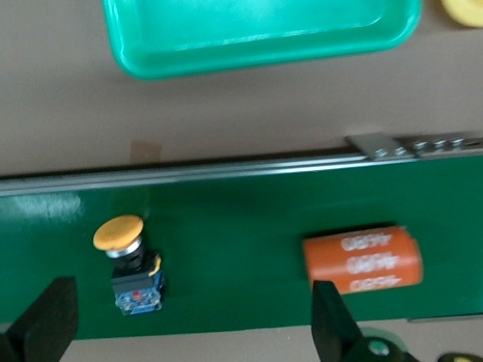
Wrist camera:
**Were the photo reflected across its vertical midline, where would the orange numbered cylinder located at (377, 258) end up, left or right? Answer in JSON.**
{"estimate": "left"}

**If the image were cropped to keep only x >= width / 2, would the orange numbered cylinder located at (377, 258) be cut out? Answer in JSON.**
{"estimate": "no"}

